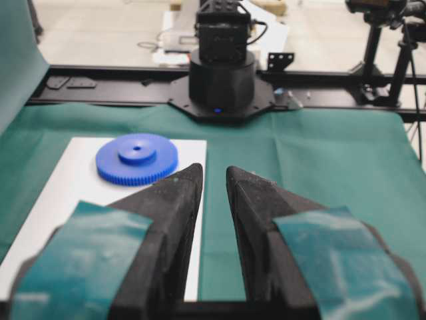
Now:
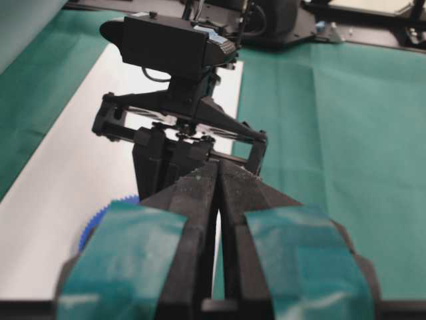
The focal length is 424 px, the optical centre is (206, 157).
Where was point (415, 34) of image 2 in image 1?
[370, 90]
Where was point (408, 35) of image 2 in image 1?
[363, 92]
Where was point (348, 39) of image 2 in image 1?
[306, 104]
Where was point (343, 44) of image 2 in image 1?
[302, 110]
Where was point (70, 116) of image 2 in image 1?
[35, 220]
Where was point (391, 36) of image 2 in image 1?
[348, 95]
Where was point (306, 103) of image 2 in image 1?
[271, 176]
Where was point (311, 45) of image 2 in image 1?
[271, 114]
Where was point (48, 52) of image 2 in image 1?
[12, 153]
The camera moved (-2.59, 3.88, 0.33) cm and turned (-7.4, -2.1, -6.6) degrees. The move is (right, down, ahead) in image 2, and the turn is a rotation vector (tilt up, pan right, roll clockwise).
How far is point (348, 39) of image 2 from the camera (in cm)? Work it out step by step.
Same point in image 1: (306, 104)
Lens distortion: small
Without the rotation = (306, 104) rotated by (7.4, 2.1, 6.6) degrees = (334, 60)
Parallax in y = 60 - 39 = 21 px
Pixels from centre = 60 - 157 = -97 px
Depth = (focal length * move down - pixels from centre * move ahead) / parallax = (424 * 3.88 - (-97) * 0.33) / 21 = (1645.12 - (-32.01)) / 21 = 1677.13 / 21 = 79.9 cm
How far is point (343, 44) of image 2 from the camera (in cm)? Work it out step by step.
Same point in image 1: (302, 110)
Lens distortion: small
Without the rotation = (302, 110) rotated by (7.4, 2.1, 6.6) degrees = (329, 66)
Parallax in y = 66 - 44 = 22 px
Pixels from centre = 66 - 157 = -91 px
Depth = (focal length * move down - pixels from centre * move ahead) / parallax = (424 * 3.88 - (-91) * 0.33) / 22 = (1645.12 - (-30.03)) / 22 = 1675.15 / 22 = 76.1 cm
